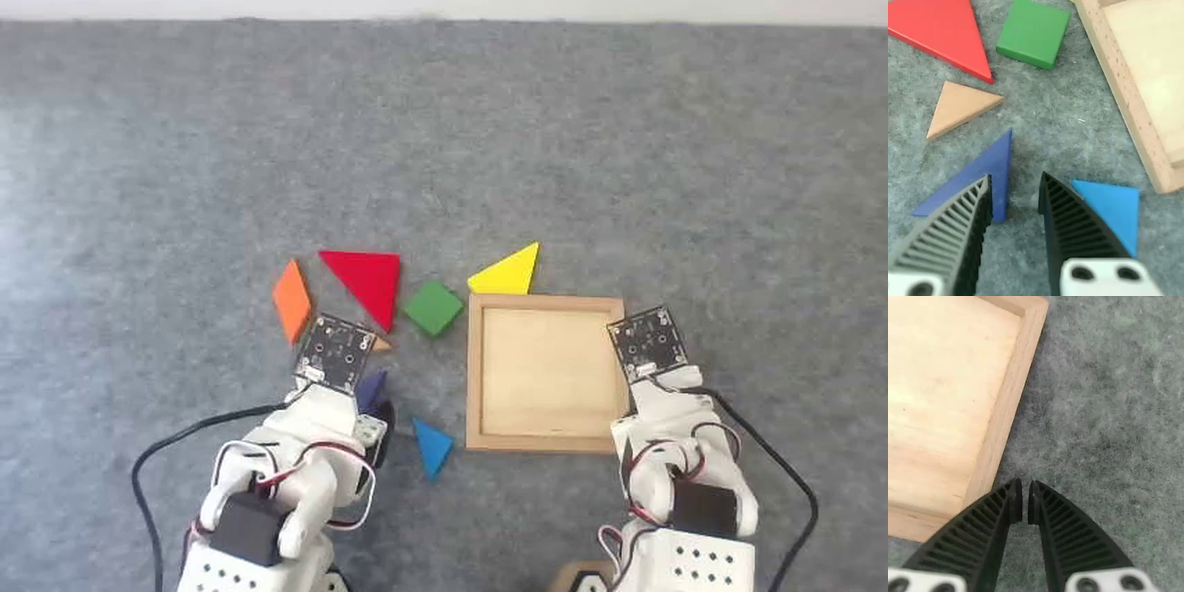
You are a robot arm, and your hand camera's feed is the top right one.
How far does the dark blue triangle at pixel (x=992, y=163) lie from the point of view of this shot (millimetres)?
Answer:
Roughly 143 millimetres.
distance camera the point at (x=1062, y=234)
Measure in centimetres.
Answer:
Roughly 9.6 centimetres.
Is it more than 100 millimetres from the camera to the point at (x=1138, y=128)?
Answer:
Yes.
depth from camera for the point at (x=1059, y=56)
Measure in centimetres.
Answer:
Roughly 17.0 centimetres.
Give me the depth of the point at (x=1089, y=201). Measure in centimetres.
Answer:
Roughly 14.3 centimetres.
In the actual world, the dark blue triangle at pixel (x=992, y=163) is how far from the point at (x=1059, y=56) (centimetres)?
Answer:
Roughly 7.8 centimetres.
